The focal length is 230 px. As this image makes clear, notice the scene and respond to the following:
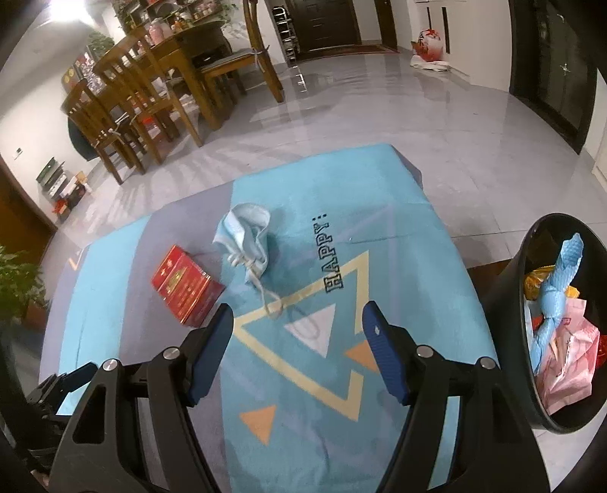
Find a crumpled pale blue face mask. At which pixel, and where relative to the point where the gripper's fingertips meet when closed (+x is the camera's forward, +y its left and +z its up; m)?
(246, 237), offset (0.077, 0.051, 0.046)

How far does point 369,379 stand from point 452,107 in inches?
58.40

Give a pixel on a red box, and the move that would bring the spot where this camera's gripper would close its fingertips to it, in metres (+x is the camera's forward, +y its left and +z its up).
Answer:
(186,284), offset (0.086, 0.117, -0.001)

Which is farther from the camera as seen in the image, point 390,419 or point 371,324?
point 390,419

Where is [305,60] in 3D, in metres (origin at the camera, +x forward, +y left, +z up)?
(2.350, -0.056, 2.470)

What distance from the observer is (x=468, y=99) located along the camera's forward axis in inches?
40.25

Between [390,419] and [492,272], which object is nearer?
[390,419]

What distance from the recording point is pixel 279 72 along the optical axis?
2.097m

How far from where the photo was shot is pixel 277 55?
2.131m

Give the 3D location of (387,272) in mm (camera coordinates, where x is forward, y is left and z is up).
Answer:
(198, -77, -22)

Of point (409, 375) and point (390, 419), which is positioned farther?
point (390, 419)

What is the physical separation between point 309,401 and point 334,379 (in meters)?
0.026

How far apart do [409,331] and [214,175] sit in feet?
3.462

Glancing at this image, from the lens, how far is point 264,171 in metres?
0.329

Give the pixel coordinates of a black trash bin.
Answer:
(531, 303)

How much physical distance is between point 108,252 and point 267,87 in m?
2.069

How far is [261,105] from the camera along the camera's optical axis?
1.461 metres

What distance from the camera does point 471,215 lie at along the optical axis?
56.5cm

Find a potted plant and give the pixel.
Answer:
[19, 288]

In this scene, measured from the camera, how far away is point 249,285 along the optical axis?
225mm

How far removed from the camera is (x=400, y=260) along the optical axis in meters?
0.201
